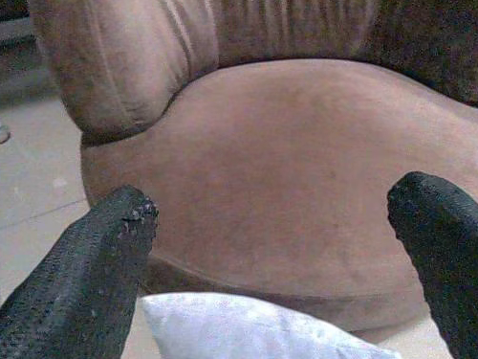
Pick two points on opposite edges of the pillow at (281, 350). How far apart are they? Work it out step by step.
Real size ≈ 25.9 cm
Opposite edges: (160, 350), (388, 350)
Size in the image = 388 - 160 = 228 px
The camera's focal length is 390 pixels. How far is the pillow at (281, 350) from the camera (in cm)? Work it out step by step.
Distance from the camera = focal length · real size / size in the image = 390 · 25.9 / 228 = 44.3 cm
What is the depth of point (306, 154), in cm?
57.3
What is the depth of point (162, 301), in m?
0.448
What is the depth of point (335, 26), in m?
0.792
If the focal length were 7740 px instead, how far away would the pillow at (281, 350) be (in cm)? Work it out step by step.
Distance from the camera = focal length · real size / size in the image = 7740 · 25.9 / 228 = 879.2 cm
